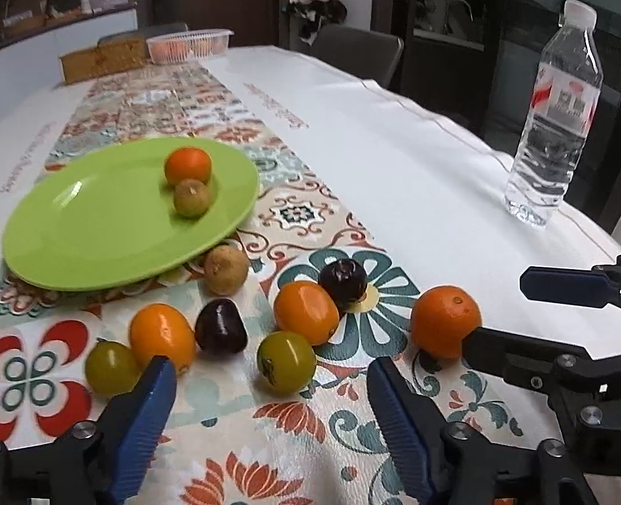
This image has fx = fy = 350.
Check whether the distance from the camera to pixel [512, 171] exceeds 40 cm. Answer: No
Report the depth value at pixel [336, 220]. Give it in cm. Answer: Around 26.9 cm
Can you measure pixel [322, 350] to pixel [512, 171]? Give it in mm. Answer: Around 268 mm
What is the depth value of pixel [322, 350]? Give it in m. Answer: Around 0.176 m
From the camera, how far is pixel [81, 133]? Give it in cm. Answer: Around 41.2 cm
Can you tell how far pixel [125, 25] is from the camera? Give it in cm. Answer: Around 139.0 cm
